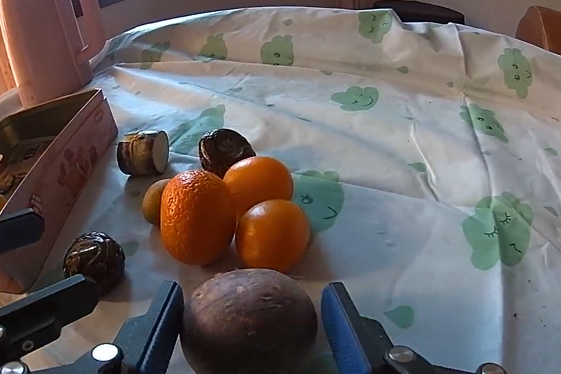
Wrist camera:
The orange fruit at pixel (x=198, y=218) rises 4.2cm from the table.
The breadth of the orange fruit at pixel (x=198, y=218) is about 3.6cm.
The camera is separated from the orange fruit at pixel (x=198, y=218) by 14.3cm.
